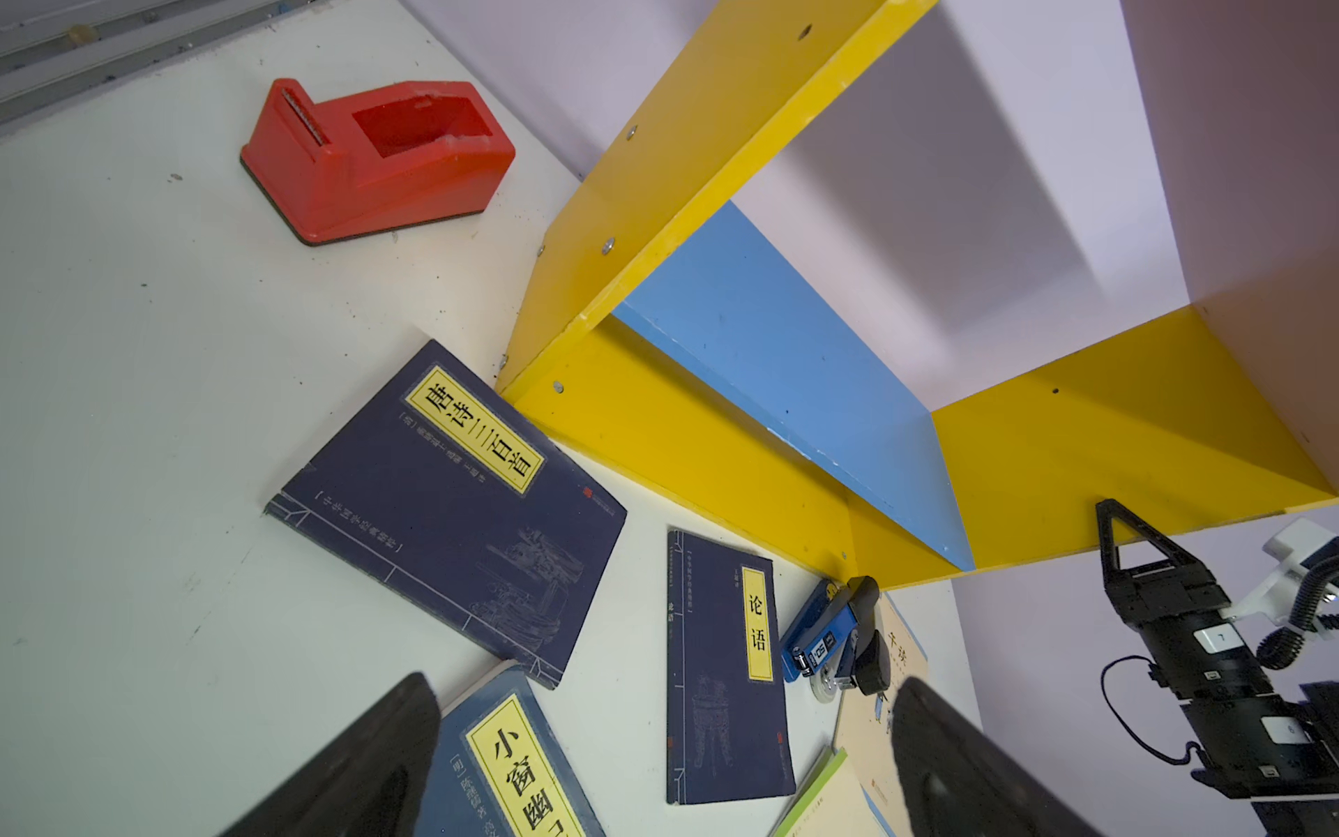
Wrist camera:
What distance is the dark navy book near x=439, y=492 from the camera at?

298 millimetres or so.

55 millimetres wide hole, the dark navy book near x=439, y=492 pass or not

no

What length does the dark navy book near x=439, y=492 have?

Maybe 191 millimetres.

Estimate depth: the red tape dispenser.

Depth: 292 millimetres.

